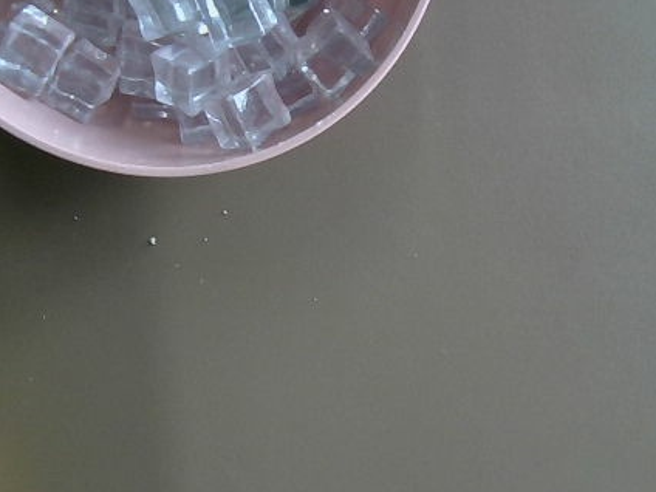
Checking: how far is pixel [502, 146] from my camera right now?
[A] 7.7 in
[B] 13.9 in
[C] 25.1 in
B
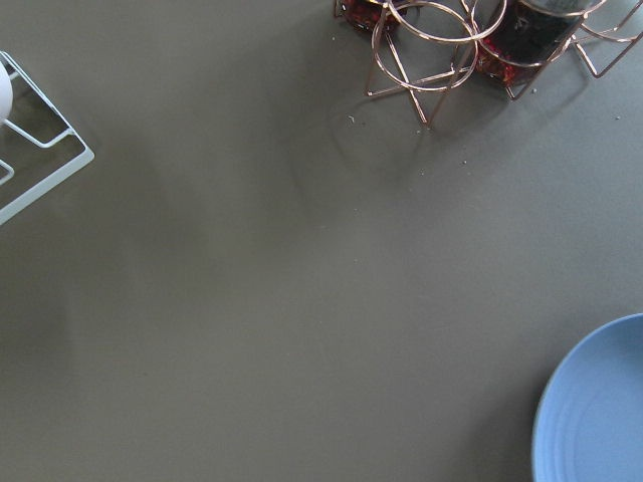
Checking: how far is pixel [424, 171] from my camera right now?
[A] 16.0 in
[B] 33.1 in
A
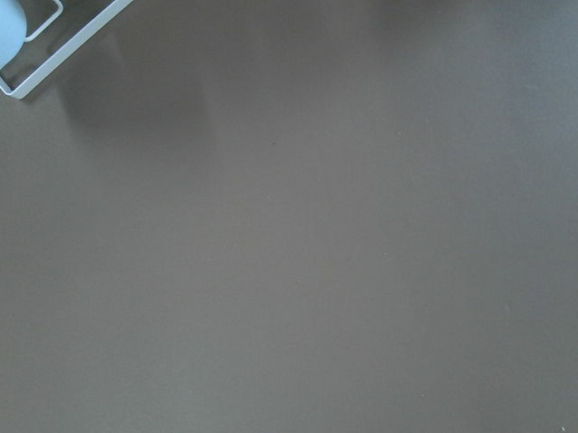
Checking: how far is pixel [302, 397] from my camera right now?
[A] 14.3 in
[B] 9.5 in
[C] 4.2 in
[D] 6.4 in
A
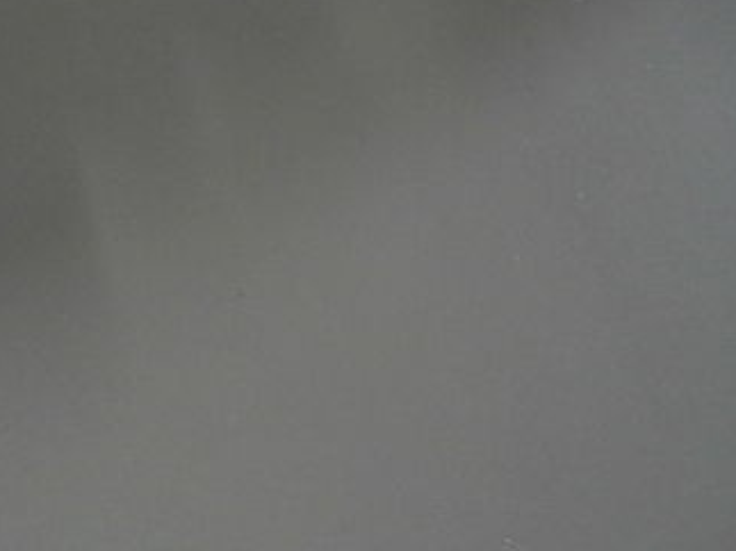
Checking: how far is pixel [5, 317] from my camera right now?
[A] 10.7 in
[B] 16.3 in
B
